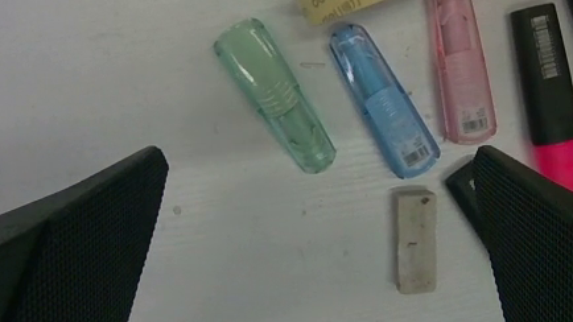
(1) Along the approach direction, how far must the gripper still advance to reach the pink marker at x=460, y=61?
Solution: 109 mm.
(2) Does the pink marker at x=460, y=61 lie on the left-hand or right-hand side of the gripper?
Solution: Right.
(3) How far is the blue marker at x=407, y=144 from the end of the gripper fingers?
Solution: 122 mm.
